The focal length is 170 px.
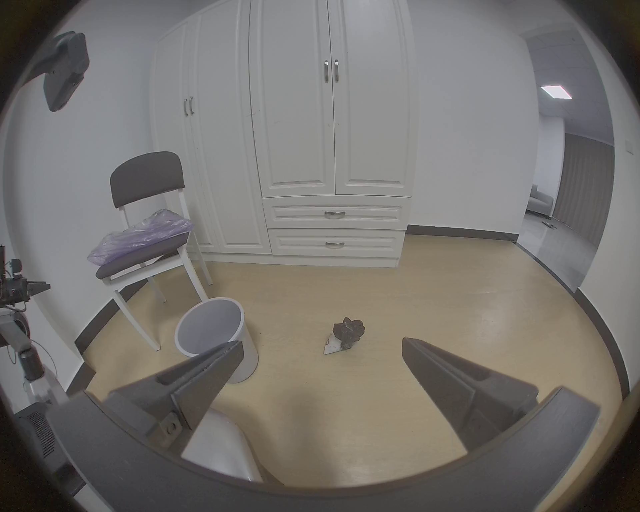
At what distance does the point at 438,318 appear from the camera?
0.682 m

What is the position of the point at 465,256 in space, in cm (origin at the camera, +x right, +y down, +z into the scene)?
(113.9, -0.4, 111.6)

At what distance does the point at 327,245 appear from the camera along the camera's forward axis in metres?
1.007

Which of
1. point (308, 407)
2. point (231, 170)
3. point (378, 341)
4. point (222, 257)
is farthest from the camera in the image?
point (222, 257)

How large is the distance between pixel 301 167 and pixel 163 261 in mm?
723

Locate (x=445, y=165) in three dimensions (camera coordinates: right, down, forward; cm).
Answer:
(102.3, -74.6, 112.0)

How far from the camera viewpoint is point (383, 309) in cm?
77.1

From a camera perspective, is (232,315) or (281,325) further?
(281,325)

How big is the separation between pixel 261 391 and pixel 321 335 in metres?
0.311

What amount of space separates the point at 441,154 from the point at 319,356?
161.3 cm

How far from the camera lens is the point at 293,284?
0.962 m

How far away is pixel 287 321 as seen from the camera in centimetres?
73.7

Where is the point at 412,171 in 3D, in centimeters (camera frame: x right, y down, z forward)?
(45.2, -41.8, 73.7)

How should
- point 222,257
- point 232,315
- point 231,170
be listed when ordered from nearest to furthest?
1. point 232,315
2. point 231,170
3. point 222,257

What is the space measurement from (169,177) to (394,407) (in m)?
1.286

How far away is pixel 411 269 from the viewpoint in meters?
1.023

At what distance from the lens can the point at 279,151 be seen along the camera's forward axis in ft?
2.503

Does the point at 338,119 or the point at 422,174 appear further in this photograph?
the point at 422,174

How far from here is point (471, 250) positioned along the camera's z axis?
3.919 feet

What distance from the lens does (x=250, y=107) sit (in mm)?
648

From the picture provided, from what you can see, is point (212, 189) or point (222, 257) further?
point (222, 257)

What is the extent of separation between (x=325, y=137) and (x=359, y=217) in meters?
0.433

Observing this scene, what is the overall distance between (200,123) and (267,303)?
1.065 m
